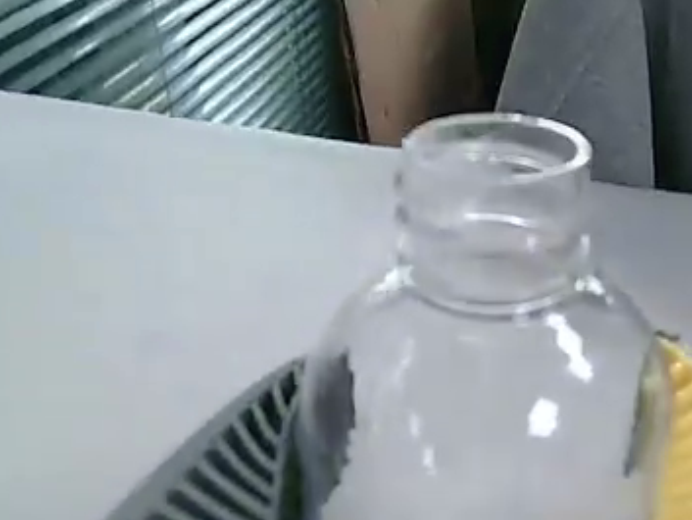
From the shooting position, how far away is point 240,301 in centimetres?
38.6

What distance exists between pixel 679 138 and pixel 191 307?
0.228m

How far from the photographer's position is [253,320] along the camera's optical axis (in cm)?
37.3

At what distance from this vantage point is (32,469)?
313 millimetres

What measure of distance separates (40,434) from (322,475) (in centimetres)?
25.2

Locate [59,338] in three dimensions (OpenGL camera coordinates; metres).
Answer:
(-0.114, -0.031, -0.374)

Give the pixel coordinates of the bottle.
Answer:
[481, 444]

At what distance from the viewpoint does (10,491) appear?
0.306 meters

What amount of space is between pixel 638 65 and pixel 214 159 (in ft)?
0.785

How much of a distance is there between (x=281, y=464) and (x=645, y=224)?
0.337 metres

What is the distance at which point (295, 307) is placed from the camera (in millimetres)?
380

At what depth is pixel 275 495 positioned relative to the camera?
0.317 ft

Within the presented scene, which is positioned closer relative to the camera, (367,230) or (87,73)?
(367,230)

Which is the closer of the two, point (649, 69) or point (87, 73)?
point (649, 69)

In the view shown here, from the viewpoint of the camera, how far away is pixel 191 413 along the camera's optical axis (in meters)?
0.329

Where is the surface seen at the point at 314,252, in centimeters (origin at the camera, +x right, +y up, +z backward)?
(-1.4, 0.4, -41.5)

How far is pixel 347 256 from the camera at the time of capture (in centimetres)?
41.0

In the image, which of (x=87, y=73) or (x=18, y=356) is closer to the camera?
(x=18, y=356)
